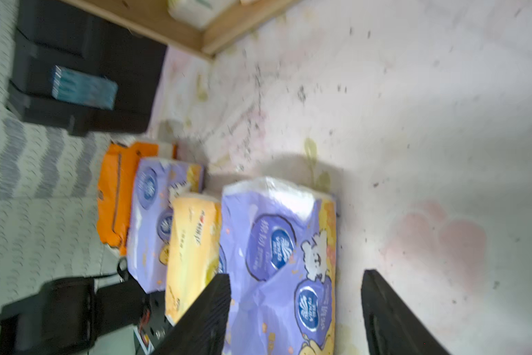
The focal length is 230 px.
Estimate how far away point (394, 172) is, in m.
0.16
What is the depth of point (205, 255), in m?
0.21
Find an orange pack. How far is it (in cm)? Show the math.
Pixel: (122, 158)
Edges: (100, 239), (140, 142)
Size in pixels = sqrt((140 - 100)**2 + (239 - 142)**2) = 105 px
Physical size ~ 15.0 cm
Depth = focal length * physical size / size in pixels = 230 * 15.0 / 105 = 32.9 cm
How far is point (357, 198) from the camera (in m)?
0.17
